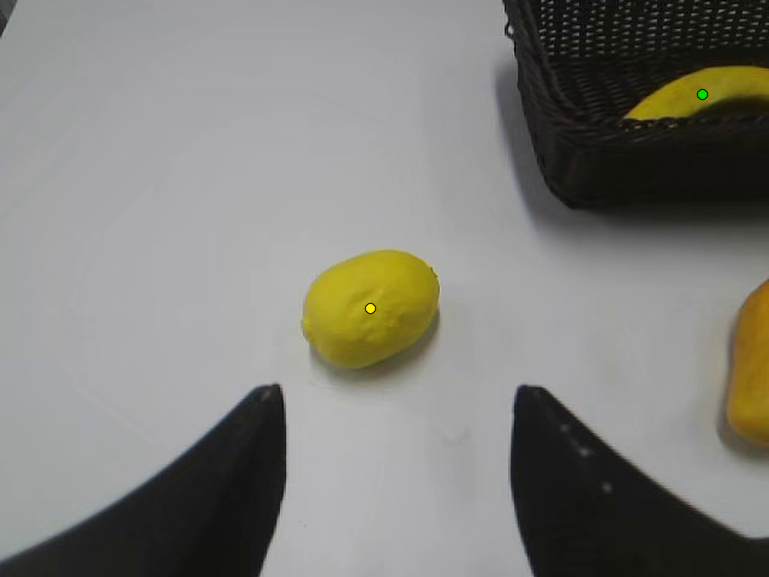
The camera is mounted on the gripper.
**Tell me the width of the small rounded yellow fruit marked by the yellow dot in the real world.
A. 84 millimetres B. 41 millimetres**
A

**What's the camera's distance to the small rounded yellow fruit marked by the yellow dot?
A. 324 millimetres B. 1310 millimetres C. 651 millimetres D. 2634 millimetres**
A

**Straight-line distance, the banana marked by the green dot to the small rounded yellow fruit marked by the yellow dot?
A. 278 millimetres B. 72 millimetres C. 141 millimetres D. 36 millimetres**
A

